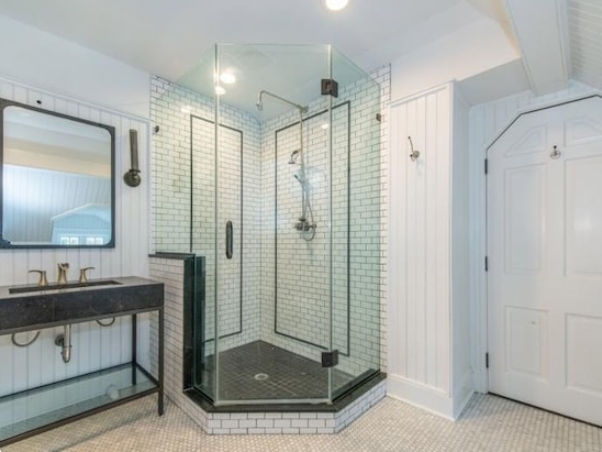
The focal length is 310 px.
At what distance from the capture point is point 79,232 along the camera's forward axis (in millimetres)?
2270

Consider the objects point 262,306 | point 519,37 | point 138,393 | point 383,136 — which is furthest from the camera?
point 262,306

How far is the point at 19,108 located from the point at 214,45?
1377mm

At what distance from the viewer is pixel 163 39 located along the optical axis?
2.25 m

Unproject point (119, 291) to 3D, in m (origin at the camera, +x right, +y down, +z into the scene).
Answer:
(-1.15, 0.42, 1.93)

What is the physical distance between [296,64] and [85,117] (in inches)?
65.4

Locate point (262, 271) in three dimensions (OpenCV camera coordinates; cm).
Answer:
(-41, 47, 324)

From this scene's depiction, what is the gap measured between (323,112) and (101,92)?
69.7 inches

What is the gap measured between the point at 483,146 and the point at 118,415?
331 cm

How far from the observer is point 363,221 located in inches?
101

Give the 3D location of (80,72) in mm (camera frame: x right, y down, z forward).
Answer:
(-1667, -1161, 2318)

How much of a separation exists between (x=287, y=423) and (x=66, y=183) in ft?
7.40

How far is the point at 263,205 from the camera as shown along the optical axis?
3.21 meters

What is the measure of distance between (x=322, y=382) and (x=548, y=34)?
7.91ft

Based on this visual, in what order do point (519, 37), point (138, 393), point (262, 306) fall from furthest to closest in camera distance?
point (262, 306) > point (138, 393) > point (519, 37)

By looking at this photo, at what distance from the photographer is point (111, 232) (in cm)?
243

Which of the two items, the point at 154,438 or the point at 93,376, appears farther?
the point at 93,376

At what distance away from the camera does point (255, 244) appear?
319cm

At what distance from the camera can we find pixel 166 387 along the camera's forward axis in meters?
2.35

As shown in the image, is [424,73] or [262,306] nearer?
[424,73]

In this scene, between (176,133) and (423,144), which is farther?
(176,133)

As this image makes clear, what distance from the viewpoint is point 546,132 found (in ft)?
7.29

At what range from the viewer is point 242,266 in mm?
3102
